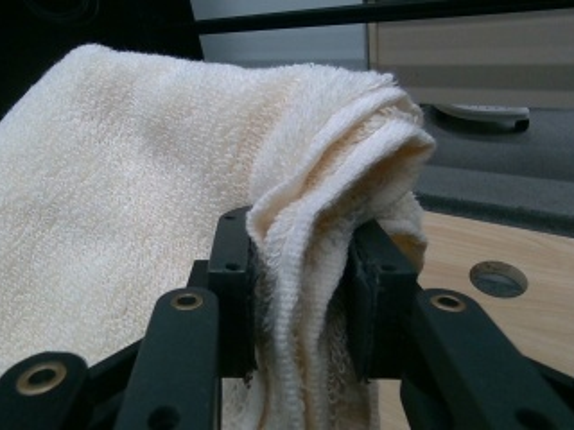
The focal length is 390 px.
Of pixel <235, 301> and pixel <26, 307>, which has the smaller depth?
Pixel <235, 301>
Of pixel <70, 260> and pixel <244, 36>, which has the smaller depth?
Pixel <70, 260>
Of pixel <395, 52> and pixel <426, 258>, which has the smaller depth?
Pixel <426, 258>
